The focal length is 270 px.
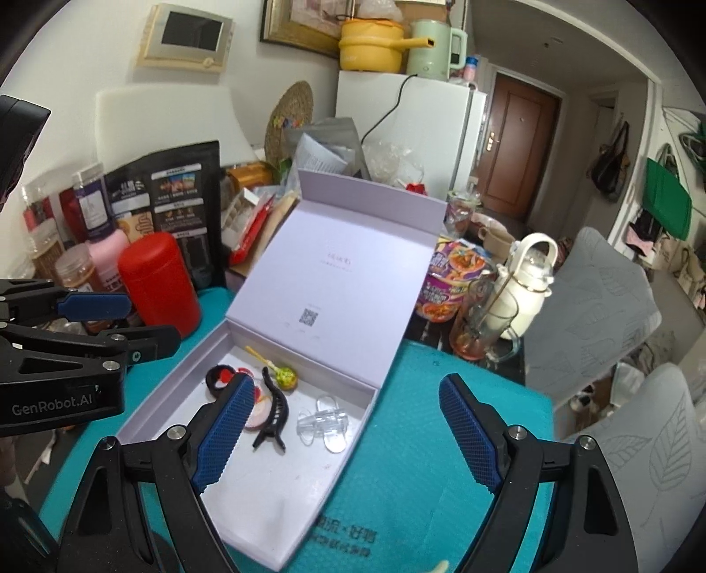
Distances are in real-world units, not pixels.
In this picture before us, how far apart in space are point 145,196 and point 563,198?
335.0cm

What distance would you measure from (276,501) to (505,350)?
42.9 centimetres

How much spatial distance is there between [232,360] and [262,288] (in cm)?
11.2

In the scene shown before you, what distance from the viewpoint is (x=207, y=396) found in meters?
0.304

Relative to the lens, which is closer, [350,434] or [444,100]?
[350,434]

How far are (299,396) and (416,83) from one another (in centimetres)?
91.7

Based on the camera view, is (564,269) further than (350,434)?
Yes

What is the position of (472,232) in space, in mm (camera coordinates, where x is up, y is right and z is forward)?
(193, 353, 692)

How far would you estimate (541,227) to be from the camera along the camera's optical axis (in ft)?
8.530

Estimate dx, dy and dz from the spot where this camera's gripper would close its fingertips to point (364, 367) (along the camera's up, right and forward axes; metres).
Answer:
(-0.037, 0.018, 0.163)

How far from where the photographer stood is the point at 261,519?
0.204 meters

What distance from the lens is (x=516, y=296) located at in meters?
0.373

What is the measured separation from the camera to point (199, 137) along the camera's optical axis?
43.3 cm

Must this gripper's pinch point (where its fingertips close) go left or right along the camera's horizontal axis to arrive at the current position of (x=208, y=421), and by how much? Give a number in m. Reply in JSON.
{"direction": "left", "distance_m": 0.047}

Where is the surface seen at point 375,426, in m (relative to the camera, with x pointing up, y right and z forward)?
(-0.152, 0.035, 0.303)

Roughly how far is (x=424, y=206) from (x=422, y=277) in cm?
9.3

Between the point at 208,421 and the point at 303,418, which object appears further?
the point at 303,418

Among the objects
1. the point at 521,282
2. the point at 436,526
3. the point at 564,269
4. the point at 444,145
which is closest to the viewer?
the point at 436,526

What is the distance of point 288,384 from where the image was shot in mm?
318

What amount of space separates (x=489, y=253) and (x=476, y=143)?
15.47 inches

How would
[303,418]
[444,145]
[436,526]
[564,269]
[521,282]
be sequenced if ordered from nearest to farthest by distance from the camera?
[436,526] < [303,418] < [521,282] < [564,269] < [444,145]

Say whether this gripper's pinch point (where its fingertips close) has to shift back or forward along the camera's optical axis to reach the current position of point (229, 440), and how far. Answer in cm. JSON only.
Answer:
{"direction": "back", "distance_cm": 4.7}

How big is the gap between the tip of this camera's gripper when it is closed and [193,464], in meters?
0.085

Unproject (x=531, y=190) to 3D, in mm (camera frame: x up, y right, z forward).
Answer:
(1496, 2499, 2832)

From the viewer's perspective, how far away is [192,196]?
34.4 centimetres

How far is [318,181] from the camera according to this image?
14.67 inches

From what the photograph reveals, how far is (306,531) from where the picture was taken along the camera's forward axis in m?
0.163
